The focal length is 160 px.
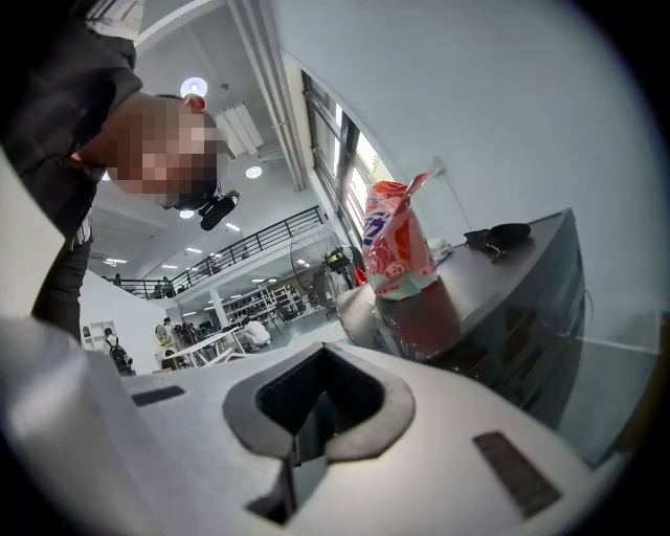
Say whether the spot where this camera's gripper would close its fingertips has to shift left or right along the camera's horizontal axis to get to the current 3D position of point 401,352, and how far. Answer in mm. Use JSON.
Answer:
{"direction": "right", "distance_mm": 73}

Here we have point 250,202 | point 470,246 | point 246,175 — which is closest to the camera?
point 470,246

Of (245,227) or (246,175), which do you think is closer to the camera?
(246,175)

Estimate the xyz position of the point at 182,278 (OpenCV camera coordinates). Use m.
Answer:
(-6.355, 0.523, 5.474)

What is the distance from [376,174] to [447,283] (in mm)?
2089

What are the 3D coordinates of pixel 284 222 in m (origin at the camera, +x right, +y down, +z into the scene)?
(-1.652, -1.694, 5.757)

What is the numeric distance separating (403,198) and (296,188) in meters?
6.33

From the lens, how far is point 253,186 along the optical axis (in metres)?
5.28

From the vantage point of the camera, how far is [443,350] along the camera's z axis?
8.7 centimetres

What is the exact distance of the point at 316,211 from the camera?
577.5 cm

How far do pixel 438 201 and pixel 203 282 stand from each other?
7320 mm

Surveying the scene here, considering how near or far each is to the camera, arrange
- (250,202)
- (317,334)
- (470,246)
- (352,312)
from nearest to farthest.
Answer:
1. (352,312)
2. (470,246)
3. (317,334)
4. (250,202)

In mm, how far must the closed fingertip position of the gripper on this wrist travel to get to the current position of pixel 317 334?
3176

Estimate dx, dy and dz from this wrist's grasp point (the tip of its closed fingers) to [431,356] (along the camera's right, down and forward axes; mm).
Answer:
(78, 8, -19)

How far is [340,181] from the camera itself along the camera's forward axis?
2.88m

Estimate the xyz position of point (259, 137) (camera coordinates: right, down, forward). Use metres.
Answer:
(-1.879, -3.550, 3.409)

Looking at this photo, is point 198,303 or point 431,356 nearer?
point 431,356

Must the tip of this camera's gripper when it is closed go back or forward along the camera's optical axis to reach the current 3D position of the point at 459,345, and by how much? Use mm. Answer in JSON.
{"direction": "back", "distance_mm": 23}

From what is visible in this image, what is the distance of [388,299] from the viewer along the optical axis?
0.26 meters

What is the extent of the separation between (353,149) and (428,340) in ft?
8.48

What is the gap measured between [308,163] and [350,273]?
4.67m

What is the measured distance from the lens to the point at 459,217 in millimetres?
677

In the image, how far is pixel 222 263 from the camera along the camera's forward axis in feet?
18.93

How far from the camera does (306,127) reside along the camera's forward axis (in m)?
3.11

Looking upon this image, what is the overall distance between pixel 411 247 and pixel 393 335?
13.8 centimetres

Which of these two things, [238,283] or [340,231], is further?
[238,283]

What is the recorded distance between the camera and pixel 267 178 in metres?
5.33
